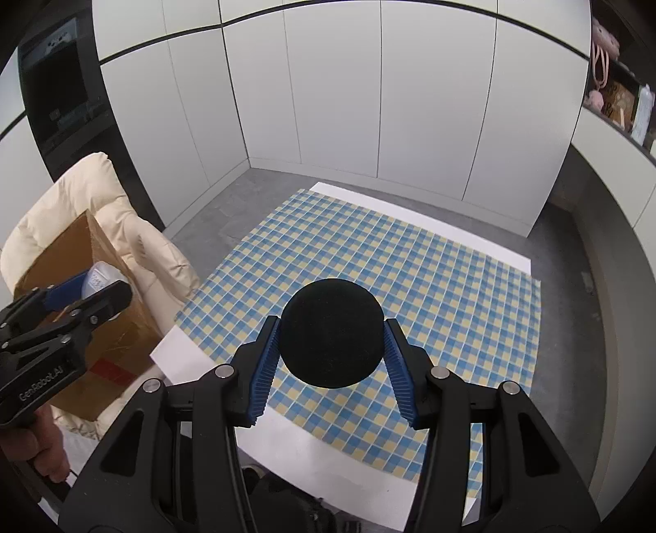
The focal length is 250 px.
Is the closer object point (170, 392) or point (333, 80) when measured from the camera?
point (170, 392)

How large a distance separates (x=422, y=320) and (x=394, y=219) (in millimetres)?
235

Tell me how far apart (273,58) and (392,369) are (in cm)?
143.0

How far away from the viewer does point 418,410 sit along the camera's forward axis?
2.44 inches

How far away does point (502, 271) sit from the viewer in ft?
1.346

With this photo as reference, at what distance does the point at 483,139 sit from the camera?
2.863 ft

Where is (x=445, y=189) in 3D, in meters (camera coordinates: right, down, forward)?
(0.593, -0.352, 1.157)

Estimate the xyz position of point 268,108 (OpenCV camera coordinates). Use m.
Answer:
(-0.347, -0.863, 1.233)

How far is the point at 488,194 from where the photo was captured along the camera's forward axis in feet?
3.437

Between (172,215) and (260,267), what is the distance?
3.505 ft

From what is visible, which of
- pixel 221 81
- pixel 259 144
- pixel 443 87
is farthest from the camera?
pixel 259 144

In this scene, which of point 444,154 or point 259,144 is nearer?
point 444,154

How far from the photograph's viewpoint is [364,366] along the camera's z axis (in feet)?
0.356

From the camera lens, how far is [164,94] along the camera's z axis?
32.65 inches

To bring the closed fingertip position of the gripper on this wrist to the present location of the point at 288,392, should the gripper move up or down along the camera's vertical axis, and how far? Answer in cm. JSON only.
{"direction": "down", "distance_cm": 14.5}

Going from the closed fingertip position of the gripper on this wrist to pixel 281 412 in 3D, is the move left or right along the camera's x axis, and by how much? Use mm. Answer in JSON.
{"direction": "left", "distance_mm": 65}

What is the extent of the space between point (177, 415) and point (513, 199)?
4.540ft

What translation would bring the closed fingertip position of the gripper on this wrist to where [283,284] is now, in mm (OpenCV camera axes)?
(-79, 7, 295)

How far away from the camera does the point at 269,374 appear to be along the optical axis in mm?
94

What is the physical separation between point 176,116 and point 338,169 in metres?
0.950

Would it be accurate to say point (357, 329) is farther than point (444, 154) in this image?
No

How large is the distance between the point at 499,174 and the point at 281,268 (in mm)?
1099

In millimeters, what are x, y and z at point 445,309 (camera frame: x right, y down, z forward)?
(189, 82, 374)

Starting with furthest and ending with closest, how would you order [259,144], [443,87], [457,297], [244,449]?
[259,144] > [443,87] > [457,297] > [244,449]

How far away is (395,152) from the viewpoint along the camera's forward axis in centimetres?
114.0

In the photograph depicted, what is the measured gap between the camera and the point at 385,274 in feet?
1.398

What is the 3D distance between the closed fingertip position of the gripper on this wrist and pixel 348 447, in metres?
0.237
